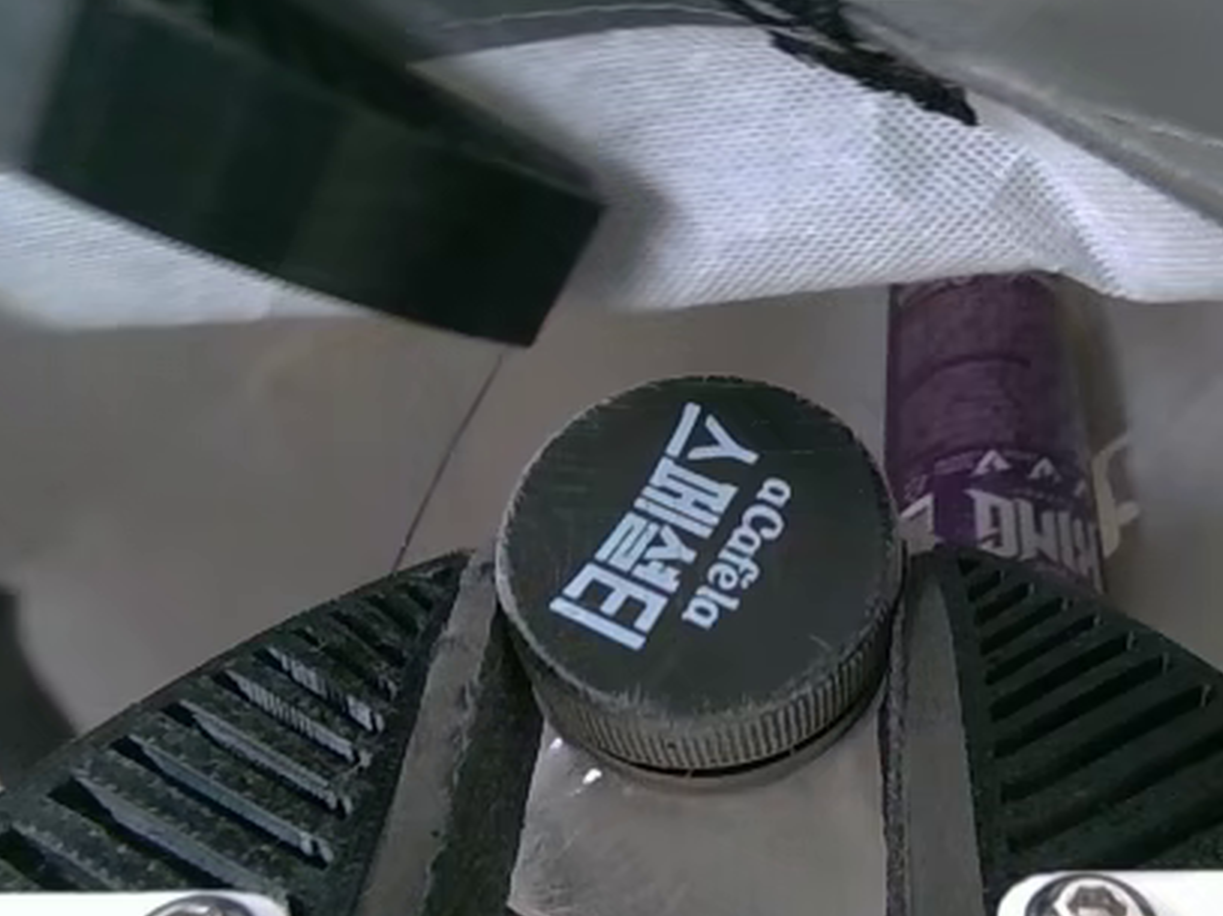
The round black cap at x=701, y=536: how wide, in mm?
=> 36 mm
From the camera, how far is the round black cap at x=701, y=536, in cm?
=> 10.9 cm
